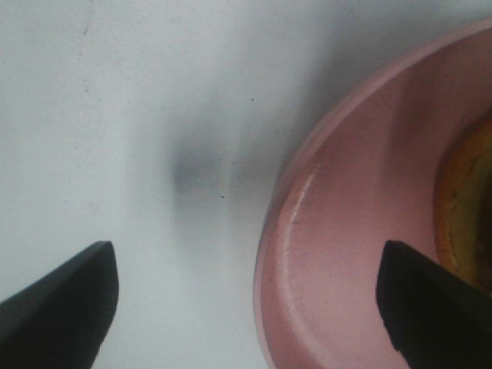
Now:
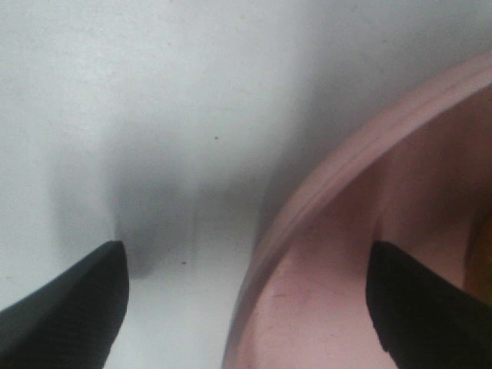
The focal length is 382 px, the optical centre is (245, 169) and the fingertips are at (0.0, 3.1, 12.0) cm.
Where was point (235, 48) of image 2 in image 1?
[269, 35]
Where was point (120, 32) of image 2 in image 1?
[192, 22]
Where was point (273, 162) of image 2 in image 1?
[292, 119]
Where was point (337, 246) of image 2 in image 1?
[338, 181]
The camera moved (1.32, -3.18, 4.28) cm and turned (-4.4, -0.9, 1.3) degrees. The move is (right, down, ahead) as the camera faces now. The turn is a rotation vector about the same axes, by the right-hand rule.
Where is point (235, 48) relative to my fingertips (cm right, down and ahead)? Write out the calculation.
Same point in image 1: (269, 35)
Lens distortion: small
Without the rotation = (269, 35) rotated by (4.4, 0.9, -1.3) degrees = (272, 0)
Shift in y = 0 - 48 = -48 px
Pixels from centre = 0 - 169 = -169 px
Depth = (focal length * move down - pixels from centre * move ahead) / shift = (382 * (-3.18) - (-169) * 4.28) / (-48) = (-1214.76 - (-723.32)) / (-48) = -491.44 / (-48) = 10.2 cm
Right of the camera = (x - centre x) * depth / focal length = (235 - 245) * 10.2 / 382 = -0.3 cm
Down from the camera = (y - centre y) * depth / focal length = (48 - 169) * 10.2 / 382 = -3.2 cm
Offset = (right, down, depth) - fingertips = (-0.3, -3.2, 10.2) - (0.0, 3.1, 12.0) = (-0.3, -6.3, -1.8) cm
Would closing now pinch that exact spot? no
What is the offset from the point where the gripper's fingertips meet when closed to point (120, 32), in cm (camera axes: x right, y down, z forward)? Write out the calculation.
Same point in image 1: (192, 22)
Lens distortion: small
Without the rotation = (192, 22) rotated by (4.4, 0.9, -1.3) degrees = (193, -11)
Shift in x = 193 - 120 = 73 px
Pixels from centre = 193 - 245 = -52 px
Depth = (focal length * move right - pixels from centre * move ahead) / shift = (382 * 1.32 - (-52) * 4.28) / 73 = (504.24 - (-222.56)) / 73 = 726.8 / 73 = 10.0 cm
Right of the camera = (x - centre x) * depth / focal length = (120 - 245) * 10.0 / 382 = -3.3 cm
Down from the camera = (y - centre y) * depth / focal length = (32 - 169) * 10.0 / 382 = -3.6 cm
Offset = (right, down, depth) - fingertips = (-3.3, -3.6, 10.0) - (0.0, 3.1, 12.0) = (-3.3, -6.7, -2.0) cm
Would closing now pinch that exact spot? no
